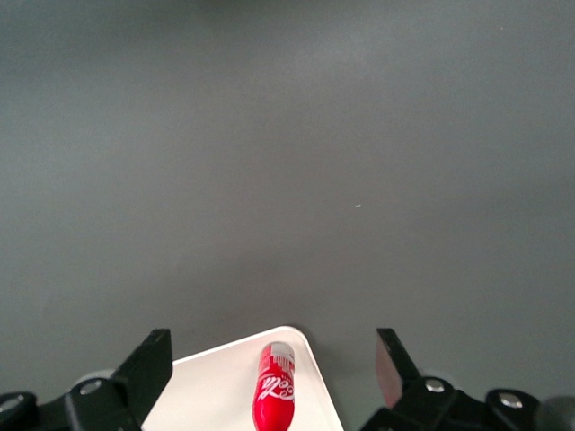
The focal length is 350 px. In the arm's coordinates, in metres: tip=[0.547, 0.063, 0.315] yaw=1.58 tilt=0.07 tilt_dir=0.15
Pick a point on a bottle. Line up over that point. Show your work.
Bottle: at (274, 403)
Where the gripper would land: (283, 207)
Offset right in the picture ≈ -0.014 m
Offset up in the picture ≈ -0.213 m
Picture right, in the arm's axes = (cos(yaw), sin(yaw)) = (cos(1.58), sin(1.58)) = (-0.009, 1.000)
Picture up, in the arm's axes = (-sin(yaw), cos(yaw)) = (-1.000, -0.009)
Move = offset right × picture right + offset up × picture up = -0.014 × (-0.009, 1.000) + (-0.213) × (-1.000, -0.009) = (0.213, -0.012) m
Goal = tip + move = (0.547, 0.063) + (0.213, -0.012) = (0.760, 0.051) m
Distance to move = √(0.213² + (-0.012)²) = 0.213 m
Lined up before moving (within 0.02 m)? 0.213 ≥ 0.02, so no
